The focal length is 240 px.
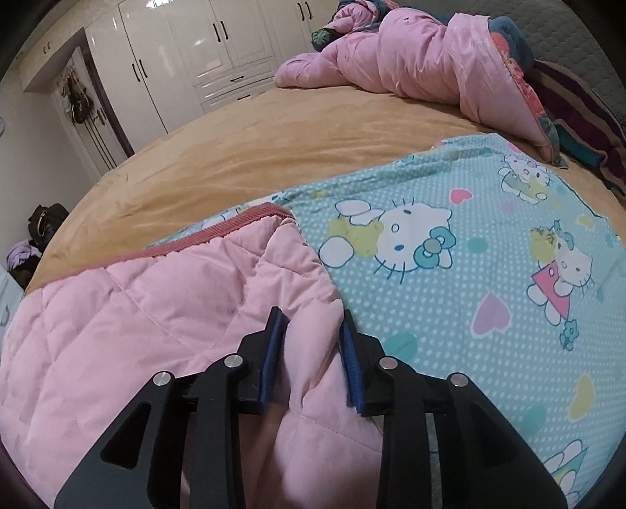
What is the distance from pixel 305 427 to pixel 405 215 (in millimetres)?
186

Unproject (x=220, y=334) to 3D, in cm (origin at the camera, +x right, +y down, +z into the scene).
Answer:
(-5.6, 4.7, 13.5)

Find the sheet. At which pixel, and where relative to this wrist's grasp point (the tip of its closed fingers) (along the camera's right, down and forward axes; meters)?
[470,294], offset (0.109, -0.011, 0.010)

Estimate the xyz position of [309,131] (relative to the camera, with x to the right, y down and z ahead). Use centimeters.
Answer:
(-0.3, -24.2, 41.7)

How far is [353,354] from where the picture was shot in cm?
8.6

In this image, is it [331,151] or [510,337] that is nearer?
[510,337]

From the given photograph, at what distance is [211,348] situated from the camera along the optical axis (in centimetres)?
12.9

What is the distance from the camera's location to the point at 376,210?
0.215 m

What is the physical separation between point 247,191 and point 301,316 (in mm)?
222

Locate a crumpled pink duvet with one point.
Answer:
(411, 55)

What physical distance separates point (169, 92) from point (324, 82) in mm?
1672

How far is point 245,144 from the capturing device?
45.3 centimetres

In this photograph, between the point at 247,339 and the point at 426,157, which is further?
the point at 426,157

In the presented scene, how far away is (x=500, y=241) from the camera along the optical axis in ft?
0.519

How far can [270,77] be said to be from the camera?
174.5 cm

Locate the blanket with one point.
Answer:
[157, 313]

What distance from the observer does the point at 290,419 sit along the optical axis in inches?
3.12

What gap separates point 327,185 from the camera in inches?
9.89

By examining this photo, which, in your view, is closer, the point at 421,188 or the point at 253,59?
the point at 421,188

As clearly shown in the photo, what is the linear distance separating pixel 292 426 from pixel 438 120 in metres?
0.511
